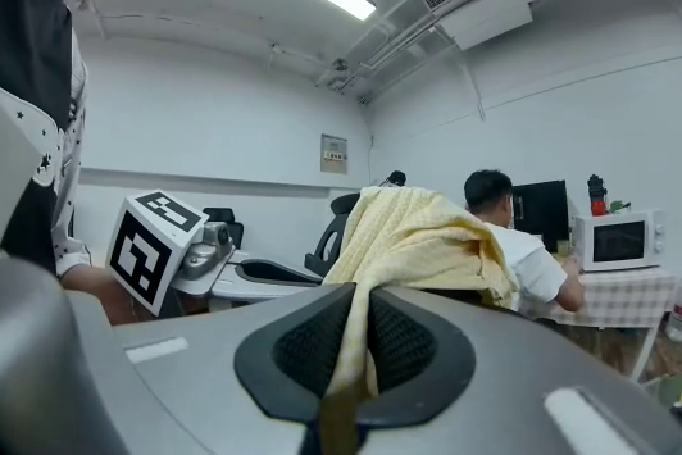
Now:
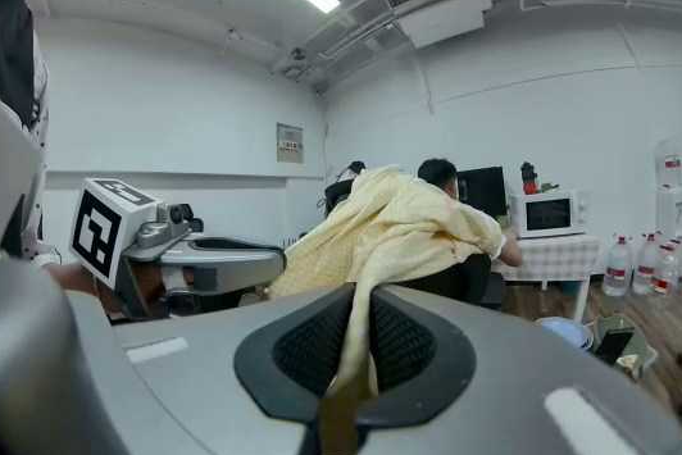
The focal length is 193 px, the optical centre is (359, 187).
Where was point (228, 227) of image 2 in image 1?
[270, 237]
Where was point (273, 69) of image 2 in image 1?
[318, 82]
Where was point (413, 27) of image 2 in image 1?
[456, 28]
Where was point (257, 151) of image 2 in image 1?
[300, 162]
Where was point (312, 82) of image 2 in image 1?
[357, 93]
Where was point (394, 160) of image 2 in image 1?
[440, 171]
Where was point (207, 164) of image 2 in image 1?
[251, 172]
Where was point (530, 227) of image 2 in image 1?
[596, 258]
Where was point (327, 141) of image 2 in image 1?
[373, 152]
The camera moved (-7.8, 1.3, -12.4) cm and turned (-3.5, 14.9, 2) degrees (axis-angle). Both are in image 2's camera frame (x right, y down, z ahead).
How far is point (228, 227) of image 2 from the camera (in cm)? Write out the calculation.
Match in image 1: (270, 237)
Lens distortion: too large to triangulate
Depth ≈ 196.9 cm
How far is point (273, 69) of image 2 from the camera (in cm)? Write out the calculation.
Match in image 1: (318, 82)
Lens distortion: too large to triangulate
Depth ≈ 240.1 cm
